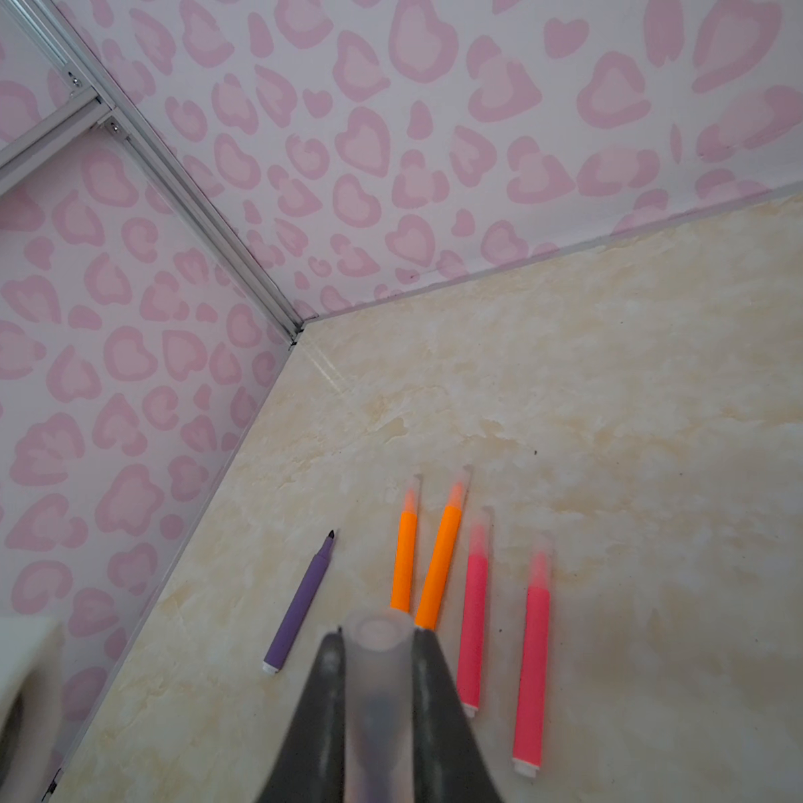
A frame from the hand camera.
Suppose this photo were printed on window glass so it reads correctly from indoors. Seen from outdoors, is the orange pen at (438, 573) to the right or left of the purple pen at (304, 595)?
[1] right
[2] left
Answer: [2]
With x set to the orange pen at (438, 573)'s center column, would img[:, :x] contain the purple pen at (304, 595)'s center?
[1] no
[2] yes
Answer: [2]
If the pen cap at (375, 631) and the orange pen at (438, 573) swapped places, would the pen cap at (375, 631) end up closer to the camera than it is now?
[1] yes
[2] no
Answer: [2]
